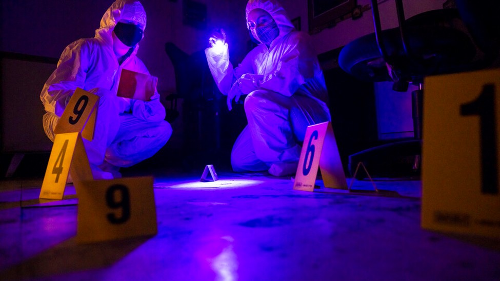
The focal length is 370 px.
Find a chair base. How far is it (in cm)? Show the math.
Position in the image: (388, 160)
Endpoints: (347, 166), (421, 154)
Size in the image = √((421 - 347)² + (166 - 154)²) = 75 px
Physical size ≈ 29.2 cm
Depth = focal length · physical size / size in the image = 370 · 29.2 / 75 = 144.1 cm
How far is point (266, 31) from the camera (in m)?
1.920
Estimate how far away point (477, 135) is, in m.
0.621
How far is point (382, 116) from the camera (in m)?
1.940
